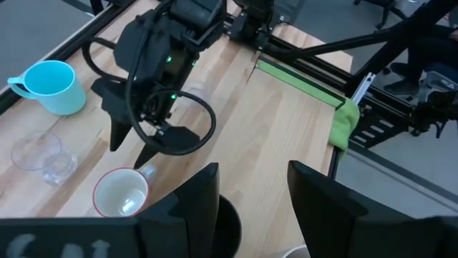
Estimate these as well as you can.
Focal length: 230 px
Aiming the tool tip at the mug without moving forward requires 0.190 meters left and 0.170 meters down.
